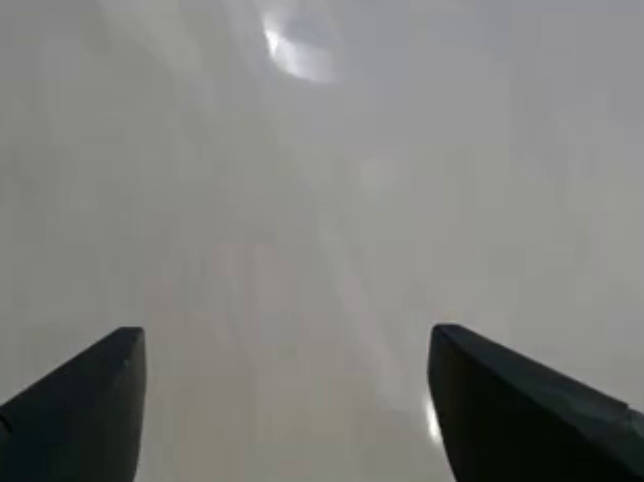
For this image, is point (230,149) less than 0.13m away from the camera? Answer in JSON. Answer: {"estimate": false}
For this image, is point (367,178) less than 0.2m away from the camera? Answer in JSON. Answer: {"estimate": false}
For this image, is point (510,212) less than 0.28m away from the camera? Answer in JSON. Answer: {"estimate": true}
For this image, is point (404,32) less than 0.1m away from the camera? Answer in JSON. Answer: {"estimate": false}
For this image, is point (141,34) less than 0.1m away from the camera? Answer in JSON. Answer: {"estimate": false}
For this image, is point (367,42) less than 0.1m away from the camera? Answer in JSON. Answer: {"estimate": false}
